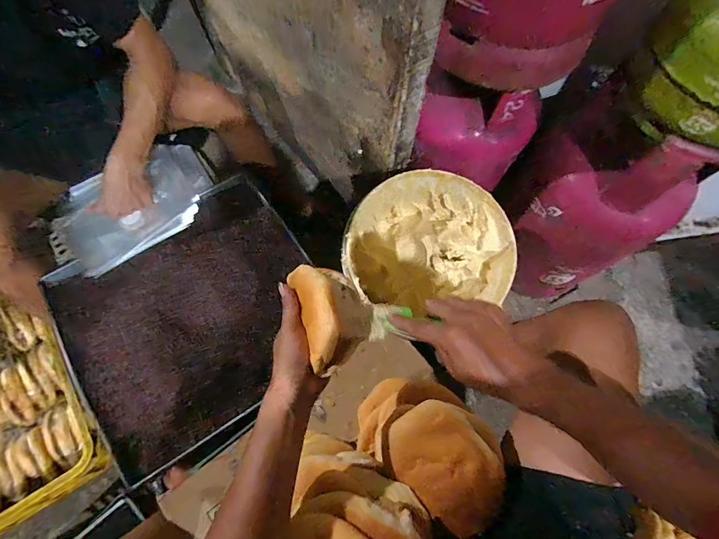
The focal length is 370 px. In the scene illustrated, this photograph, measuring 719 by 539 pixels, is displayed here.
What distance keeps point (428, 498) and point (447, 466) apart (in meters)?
0.05

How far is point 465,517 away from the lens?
451mm

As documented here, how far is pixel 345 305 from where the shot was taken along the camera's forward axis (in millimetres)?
464

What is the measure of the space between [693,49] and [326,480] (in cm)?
66.0

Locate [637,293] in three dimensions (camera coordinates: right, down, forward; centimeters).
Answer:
(78.8, 6.9, 106.0)

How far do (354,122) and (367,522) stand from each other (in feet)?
2.18

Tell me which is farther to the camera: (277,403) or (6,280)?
(6,280)

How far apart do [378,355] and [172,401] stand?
368 mm

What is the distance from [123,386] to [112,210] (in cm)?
33.1

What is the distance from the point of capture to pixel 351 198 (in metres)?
1.01

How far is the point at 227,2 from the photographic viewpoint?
92.2 cm

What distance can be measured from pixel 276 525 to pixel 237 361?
1.137 feet

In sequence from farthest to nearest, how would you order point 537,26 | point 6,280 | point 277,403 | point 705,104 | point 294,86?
1. point 294,86
2. point 6,280
3. point 537,26
4. point 705,104
5. point 277,403

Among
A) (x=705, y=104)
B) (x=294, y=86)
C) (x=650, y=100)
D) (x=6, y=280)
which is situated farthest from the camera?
(x=294, y=86)

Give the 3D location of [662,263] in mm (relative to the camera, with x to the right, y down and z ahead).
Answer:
(802, -17, 989)

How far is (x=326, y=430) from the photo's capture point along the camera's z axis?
2.126ft

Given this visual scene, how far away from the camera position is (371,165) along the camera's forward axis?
807 mm

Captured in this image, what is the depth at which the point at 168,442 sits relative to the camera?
628 millimetres

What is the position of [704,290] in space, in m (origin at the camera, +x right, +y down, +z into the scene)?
(0.864, 0.053, 0.935)

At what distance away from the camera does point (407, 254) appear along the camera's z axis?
2.695 ft

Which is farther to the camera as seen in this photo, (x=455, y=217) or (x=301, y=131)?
(x=301, y=131)

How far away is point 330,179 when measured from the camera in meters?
1.05

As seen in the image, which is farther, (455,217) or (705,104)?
(455,217)
